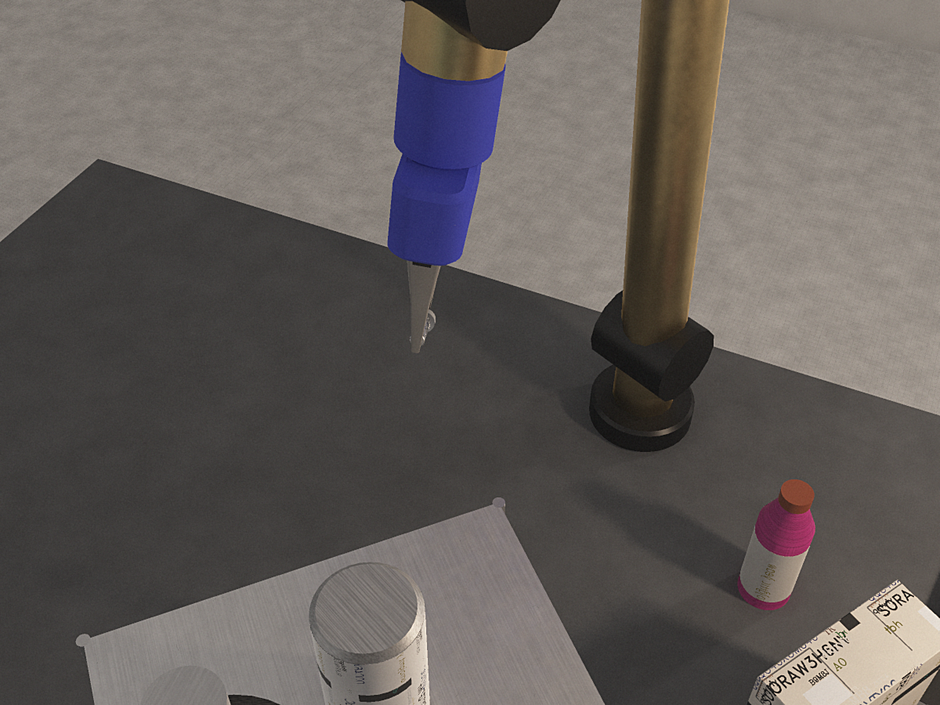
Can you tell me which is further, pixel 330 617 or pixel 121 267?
pixel 121 267

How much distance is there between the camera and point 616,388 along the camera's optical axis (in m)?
1.233

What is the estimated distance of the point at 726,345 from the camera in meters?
2.526

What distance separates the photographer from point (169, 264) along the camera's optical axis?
1.466 metres

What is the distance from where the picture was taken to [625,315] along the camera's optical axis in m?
1.145

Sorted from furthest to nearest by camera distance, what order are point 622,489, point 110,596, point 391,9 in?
point 391,9 → point 622,489 → point 110,596

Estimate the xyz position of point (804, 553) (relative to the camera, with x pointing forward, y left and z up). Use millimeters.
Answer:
(1039, -317, -190)

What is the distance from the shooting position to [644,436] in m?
1.218

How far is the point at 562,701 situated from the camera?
0.713 meters

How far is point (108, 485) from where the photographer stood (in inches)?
47.53

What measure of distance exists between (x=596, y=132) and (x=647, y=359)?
207.7 centimetres

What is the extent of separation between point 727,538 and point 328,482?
435 mm

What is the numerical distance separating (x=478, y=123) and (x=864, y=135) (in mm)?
2679

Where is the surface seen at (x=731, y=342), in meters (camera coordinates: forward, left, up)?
(2.531, -0.603, 0.023)

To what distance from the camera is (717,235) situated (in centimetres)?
280.2

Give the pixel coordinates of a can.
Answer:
[370,637]

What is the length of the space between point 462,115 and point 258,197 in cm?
227.7

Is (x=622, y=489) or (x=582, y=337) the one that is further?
(x=582, y=337)
